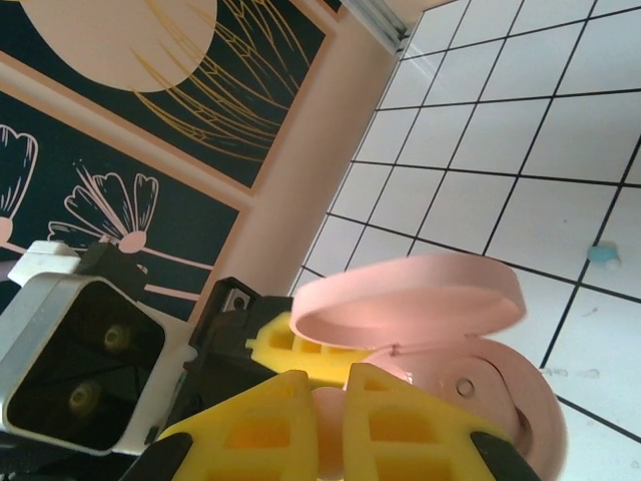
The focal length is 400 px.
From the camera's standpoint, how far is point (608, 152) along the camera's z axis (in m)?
0.379

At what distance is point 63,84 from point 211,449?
605 millimetres

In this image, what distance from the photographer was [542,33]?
0.488 metres

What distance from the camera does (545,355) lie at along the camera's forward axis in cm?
35.3

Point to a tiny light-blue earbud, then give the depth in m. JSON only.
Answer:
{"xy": [601, 255], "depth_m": 0.347}

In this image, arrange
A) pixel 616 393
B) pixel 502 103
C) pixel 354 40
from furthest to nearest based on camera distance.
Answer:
1. pixel 354 40
2. pixel 502 103
3. pixel 616 393

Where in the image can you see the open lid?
(411, 301)

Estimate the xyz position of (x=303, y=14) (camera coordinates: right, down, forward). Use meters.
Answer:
(-0.028, -0.394, 0.673)

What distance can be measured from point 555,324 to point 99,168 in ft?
1.928

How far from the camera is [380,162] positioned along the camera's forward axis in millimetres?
629

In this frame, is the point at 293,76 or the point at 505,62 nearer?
the point at 505,62

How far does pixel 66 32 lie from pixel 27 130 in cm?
13.6

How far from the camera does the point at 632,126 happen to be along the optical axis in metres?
0.371

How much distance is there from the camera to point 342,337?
123mm

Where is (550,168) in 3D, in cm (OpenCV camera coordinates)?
(24.4, -8.0, 41.6)

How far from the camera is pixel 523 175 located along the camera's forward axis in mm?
436

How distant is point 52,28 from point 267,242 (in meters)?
0.425

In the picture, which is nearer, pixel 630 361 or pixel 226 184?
pixel 630 361

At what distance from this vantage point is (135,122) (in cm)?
56.7
